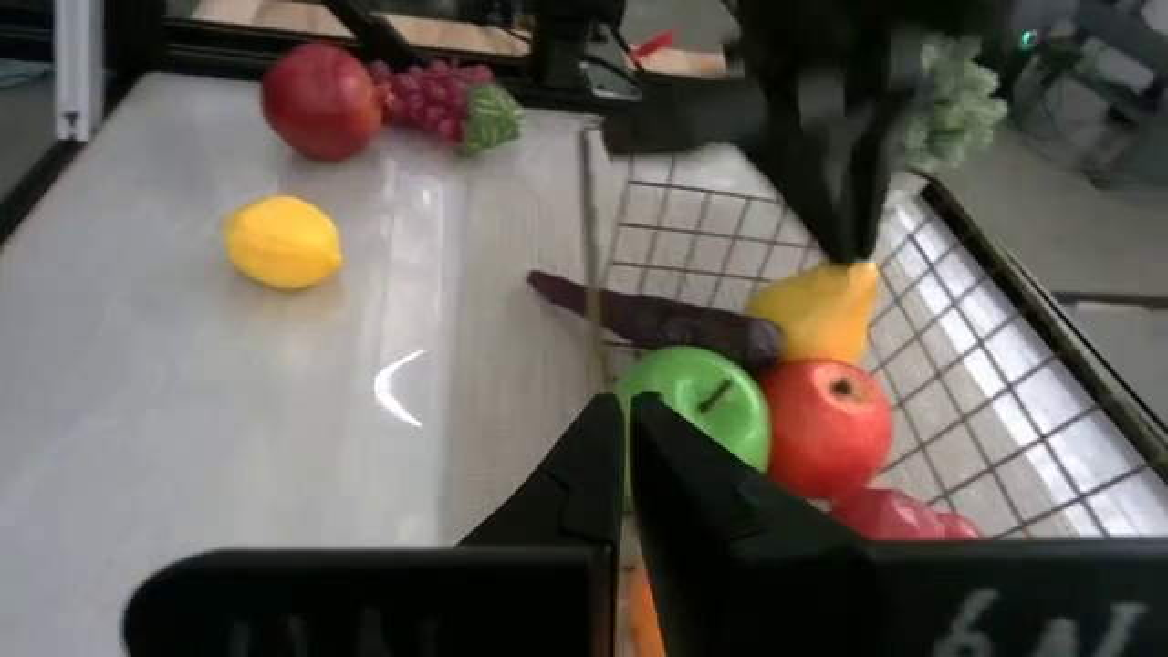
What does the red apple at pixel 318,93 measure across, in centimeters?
7.7 cm wide.
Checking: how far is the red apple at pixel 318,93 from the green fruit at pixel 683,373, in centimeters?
About 32.1 cm apart.
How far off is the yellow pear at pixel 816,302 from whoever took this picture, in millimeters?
Maybe 319 mm.
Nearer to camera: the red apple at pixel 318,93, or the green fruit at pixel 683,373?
The green fruit is nearer the lens.
